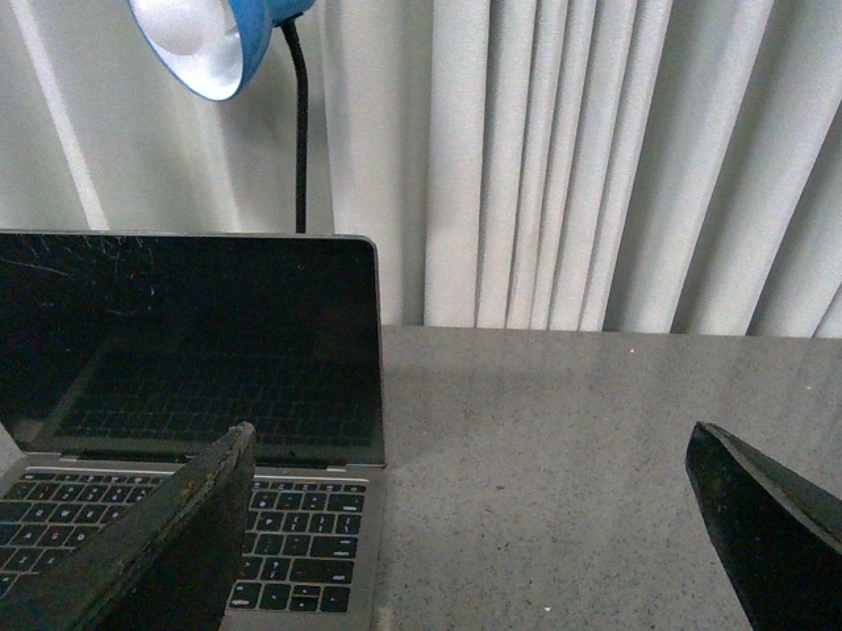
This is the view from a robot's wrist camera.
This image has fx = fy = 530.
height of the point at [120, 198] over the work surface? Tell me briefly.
It's 15.3 cm up.
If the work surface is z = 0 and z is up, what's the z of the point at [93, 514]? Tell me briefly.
Its height is 0.0 cm.
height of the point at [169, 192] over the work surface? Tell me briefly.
It's 15.0 cm up.
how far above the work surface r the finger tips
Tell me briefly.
I'd estimate 26.0 cm.
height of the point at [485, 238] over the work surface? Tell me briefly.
Its height is 11.8 cm.
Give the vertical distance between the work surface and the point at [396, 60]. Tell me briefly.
It's 29.0 cm up.
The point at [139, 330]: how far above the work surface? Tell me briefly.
It's 14.7 cm up.
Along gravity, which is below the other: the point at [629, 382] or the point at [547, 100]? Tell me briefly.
The point at [629, 382] is lower.
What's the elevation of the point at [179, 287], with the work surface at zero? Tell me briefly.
It's 18.2 cm up.
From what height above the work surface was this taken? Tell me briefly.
It's 33.1 cm up.
